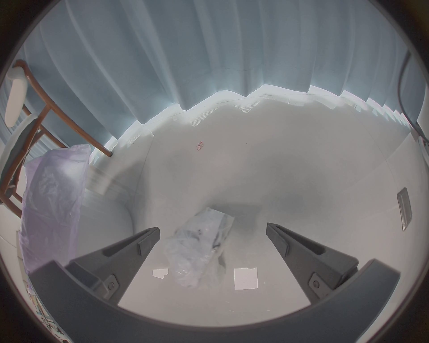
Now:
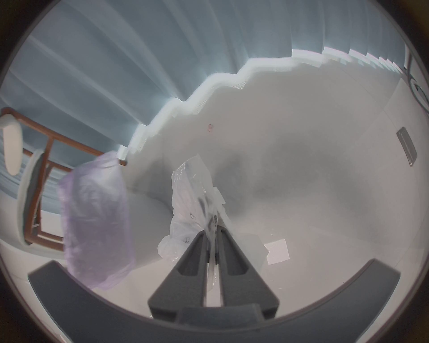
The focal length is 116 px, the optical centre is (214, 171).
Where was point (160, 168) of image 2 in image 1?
[138, 172]
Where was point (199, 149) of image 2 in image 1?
[182, 165]
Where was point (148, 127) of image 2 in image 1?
[143, 125]
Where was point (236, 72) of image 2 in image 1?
[246, 94]
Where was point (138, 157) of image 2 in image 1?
[124, 153]
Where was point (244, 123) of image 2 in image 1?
[237, 150]
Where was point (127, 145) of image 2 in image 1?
[117, 137]
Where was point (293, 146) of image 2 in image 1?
[284, 191]
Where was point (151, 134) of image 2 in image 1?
[144, 133]
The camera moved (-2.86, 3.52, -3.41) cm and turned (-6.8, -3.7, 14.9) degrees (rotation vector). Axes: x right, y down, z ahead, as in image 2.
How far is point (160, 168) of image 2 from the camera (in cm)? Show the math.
In image 1: (138, 172)
Lens distortion: too large to triangulate
Depth ≈ 39.5 cm
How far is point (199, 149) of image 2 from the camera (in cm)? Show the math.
In image 1: (182, 165)
Lens distortion: small
Without the rotation = (182, 165) rotated by (6.8, 3.7, -14.9) degrees = (187, 159)
Disparity in x = 187 - 199 = -12 px
Pixels from centre = 187 - 214 = -27 px
Depth = (focal length * move right - pixels from centre * move ahead) / disparity = (116 * (-2.86) - (-27) * (-3.41)) / (-12) = (-331.76 - 92.07) / (-12) = -423.83 / (-12) = 35.3 cm
